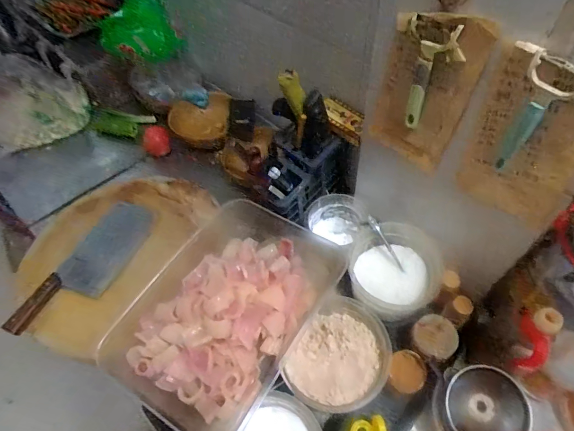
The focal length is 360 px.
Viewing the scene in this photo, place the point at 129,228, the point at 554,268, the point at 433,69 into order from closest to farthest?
the point at 433,69
the point at 554,268
the point at 129,228

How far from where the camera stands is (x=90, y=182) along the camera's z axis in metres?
1.09

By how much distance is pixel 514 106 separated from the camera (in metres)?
0.41

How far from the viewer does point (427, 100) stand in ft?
1.63

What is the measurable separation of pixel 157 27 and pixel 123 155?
0.36 meters

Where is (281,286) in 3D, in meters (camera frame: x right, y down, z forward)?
(-0.007, 0.121, 0.620)

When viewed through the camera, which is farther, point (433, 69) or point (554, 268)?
point (554, 268)

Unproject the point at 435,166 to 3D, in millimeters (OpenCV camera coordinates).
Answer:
(244, -79, 574)

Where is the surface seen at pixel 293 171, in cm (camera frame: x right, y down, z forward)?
(1.4, -8.7, 71.9)

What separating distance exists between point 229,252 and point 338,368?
0.27m

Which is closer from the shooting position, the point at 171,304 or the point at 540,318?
the point at 540,318

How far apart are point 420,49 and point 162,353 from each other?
0.57m

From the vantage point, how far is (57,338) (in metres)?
0.73

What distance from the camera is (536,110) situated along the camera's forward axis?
1.233 ft

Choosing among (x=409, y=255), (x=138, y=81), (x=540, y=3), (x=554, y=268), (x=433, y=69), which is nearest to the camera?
(x=540, y=3)

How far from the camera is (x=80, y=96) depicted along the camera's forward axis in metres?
1.15

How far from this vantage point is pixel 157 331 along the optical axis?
593 mm

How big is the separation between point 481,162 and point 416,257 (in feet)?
0.92

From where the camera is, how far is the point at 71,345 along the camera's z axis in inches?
29.49

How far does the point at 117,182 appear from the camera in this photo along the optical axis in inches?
36.40

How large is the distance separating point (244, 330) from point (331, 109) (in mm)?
444

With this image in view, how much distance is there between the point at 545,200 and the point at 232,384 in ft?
1.65

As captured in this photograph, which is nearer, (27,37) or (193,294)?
(193,294)
